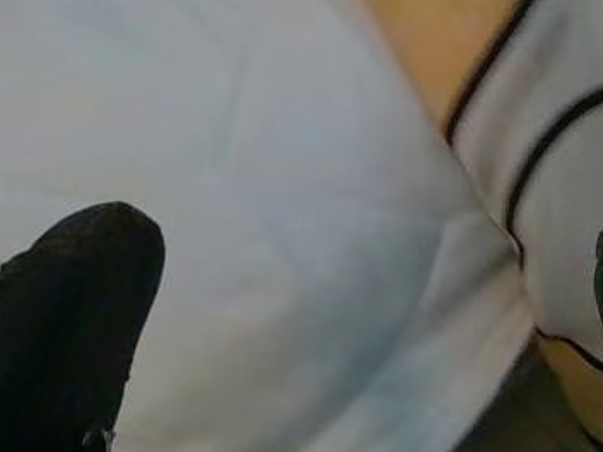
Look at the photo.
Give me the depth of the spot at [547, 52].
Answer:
Approx. 23.9 centimeters.
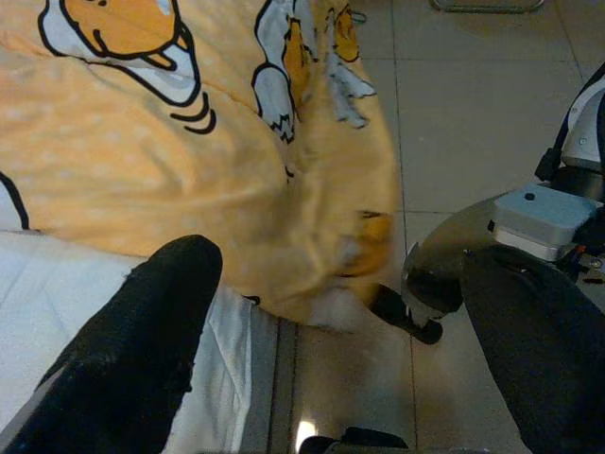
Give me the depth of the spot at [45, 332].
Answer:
Approx. 28.3 centimeters.
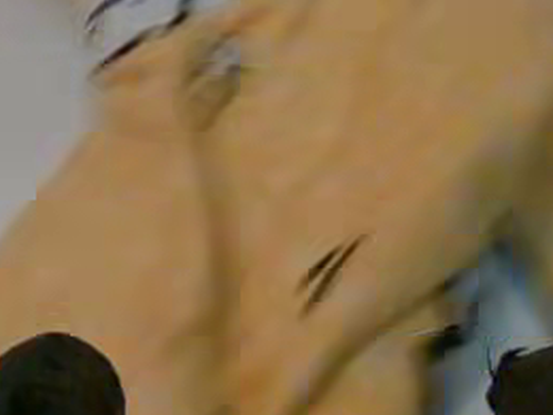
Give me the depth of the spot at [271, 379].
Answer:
Approx. 21.7 centimeters.
